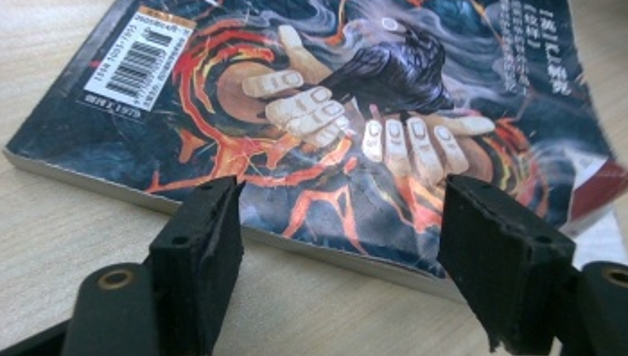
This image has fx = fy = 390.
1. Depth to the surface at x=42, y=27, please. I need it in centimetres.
13 cm or so.
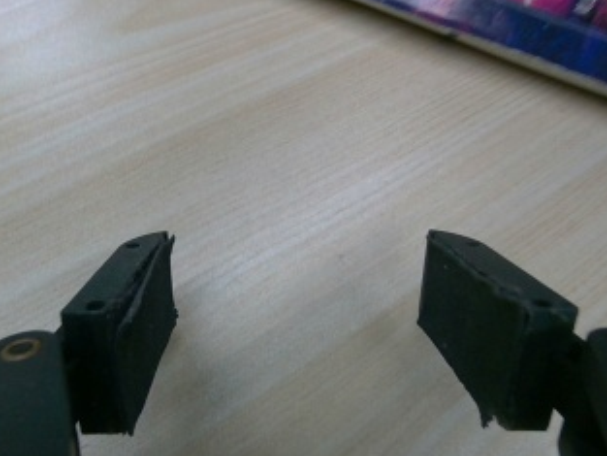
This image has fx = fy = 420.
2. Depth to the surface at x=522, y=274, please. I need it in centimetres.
8 cm or so.
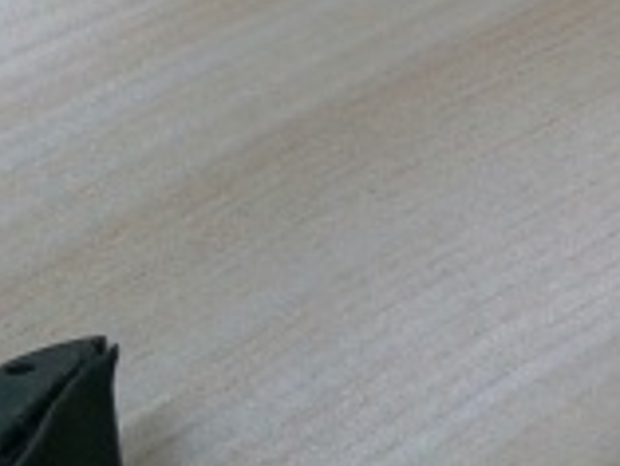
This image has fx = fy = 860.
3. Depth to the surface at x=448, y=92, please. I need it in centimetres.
13 cm or so.
